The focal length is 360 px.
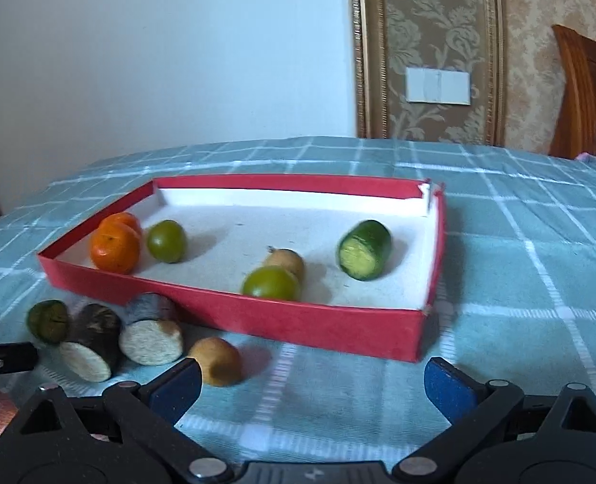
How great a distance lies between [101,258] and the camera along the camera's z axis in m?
0.25

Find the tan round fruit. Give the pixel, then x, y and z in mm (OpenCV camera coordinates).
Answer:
(217,360), at (-39, 56, 161)

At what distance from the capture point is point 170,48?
0.80 m

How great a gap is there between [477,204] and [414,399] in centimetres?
26.5

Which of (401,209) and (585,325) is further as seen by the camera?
(401,209)

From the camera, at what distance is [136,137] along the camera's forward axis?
0.91 meters

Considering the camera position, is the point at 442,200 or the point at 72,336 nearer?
the point at 72,336

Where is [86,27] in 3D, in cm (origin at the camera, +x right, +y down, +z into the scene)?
(-60.0, -62.3, 74.6)

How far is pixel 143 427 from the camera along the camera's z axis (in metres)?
0.06

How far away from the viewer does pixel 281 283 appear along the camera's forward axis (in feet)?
0.64

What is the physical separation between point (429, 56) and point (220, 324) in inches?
32.79

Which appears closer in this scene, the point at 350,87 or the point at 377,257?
the point at 377,257

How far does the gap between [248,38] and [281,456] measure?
91.8 cm

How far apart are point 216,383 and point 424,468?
129 millimetres

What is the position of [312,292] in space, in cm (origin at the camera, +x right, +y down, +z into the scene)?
(0.9, 3.3, 23.2)

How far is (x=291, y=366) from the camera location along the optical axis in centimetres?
17.7

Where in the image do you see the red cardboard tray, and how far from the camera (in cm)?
(327, 324), 17.2 cm

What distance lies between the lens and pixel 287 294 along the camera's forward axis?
0.19m

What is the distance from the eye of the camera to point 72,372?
0.18m
